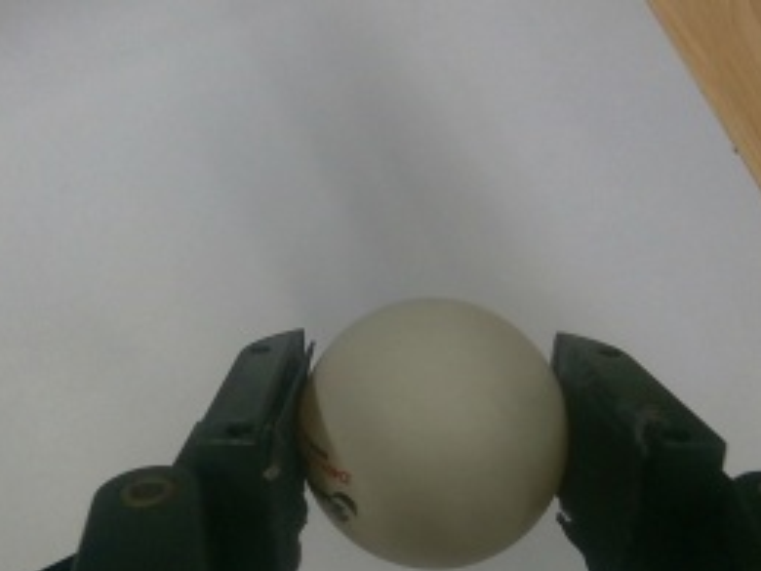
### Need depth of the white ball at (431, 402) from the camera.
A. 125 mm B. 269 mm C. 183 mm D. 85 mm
D

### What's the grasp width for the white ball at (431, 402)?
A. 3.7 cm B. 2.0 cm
A

